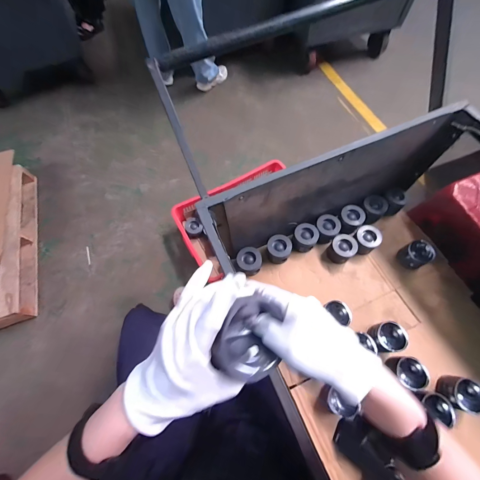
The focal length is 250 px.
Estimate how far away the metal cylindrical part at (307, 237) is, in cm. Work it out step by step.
Opposite edges: (305, 223), (305, 252)
True span ≈ 10.9 cm
Span in the image = 252 − 223 = 29 px
Distance from the camera = focal length × true span / span in the image = 250 × 10.9 / 29 = 94.0 cm
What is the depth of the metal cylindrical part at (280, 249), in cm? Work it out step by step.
Opposite edges: (278, 234), (278, 264)
True span ≈ 10.7 cm
Span in the image = 264 − 234 = 30 px
Distance from the camera = focal length × true span / span in the image = 250 × 10.7 / 30 = 89.2 cm
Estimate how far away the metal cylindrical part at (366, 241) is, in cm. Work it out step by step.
Opposite edges: (366, 224), (366, 254)
True span ≈ 10.9 cm
Span in the image = 254 − 224 = 30 px
Distance from the camera = focal length × true span / span in the image = 250 × 10.9 / 30 = 90.8 cm
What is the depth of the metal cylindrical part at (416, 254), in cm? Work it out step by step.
Opposite edges: (399, 263), (432, 246)
True span ≈ 13.5 cm
Span in the image = √((432 − 399)² + (263 − 246)²) = 37 px
Distance from the camera = focal length × true span / span in the image = 250 × 13.5 / 37 = 91.2 cm
